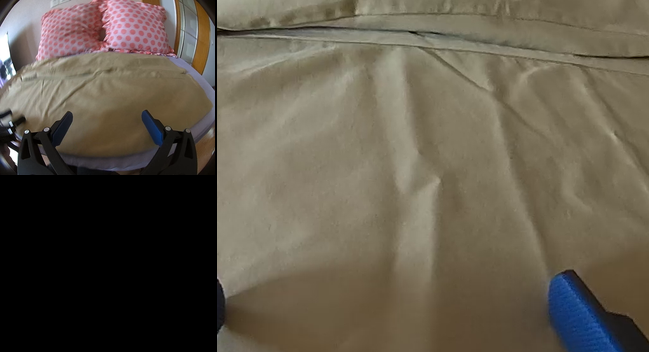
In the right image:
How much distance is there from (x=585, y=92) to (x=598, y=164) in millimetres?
55

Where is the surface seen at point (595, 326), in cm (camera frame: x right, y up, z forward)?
(4.1, -3.7, 8.6)

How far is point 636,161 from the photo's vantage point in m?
0.167

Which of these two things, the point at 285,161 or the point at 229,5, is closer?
the point at 285,161

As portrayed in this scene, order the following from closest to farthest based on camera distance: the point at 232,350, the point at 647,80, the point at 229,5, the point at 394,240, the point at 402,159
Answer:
the point at 232,350
the point at 394,240
the point at 402,159
the point at 229,5
the point at 647,80

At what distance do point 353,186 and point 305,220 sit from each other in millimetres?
23

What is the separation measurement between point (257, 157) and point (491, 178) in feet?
0.311

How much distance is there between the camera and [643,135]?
181mm

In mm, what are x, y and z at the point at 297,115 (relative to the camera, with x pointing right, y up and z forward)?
(-60, 27, 167)

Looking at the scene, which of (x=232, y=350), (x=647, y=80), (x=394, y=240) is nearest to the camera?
(x=232, y=350)

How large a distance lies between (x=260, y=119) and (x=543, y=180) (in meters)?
0.126

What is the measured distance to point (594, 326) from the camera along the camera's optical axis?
88mm

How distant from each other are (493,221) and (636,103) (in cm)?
12.6

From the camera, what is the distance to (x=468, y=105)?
182 mm

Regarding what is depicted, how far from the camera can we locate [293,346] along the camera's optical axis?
0.101 metres

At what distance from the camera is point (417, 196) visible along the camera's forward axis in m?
0.144

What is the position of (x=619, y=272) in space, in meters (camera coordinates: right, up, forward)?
(0.068, -0.035, 0.128)

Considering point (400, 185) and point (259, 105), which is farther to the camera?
point (259, 105)

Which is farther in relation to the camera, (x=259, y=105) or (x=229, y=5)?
(x=229, y=5)

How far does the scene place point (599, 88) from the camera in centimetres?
20.5

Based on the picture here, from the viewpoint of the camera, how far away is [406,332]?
0.109 m

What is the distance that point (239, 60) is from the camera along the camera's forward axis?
190mm
